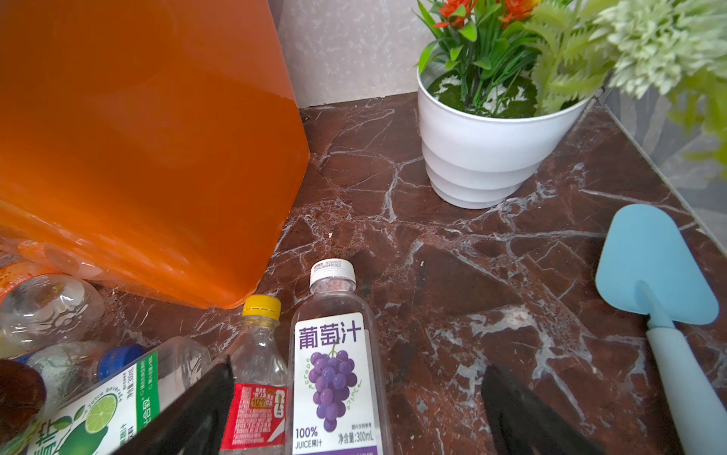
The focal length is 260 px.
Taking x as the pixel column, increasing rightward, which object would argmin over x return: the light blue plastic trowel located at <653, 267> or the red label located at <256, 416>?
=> The red label
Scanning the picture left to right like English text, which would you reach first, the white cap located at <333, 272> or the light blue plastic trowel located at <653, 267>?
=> The white cap
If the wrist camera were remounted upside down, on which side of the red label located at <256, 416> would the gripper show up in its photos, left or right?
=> Left
